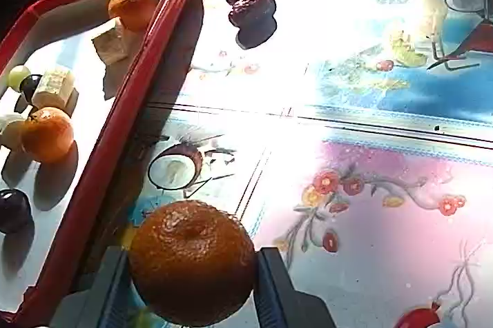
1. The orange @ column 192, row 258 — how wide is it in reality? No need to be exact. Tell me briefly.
Something like 4 cm.
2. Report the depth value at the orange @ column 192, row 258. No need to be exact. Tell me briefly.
Roughly 10 cm from the viewpoint.
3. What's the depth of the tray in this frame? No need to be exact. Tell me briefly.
Approximately 41 cm.
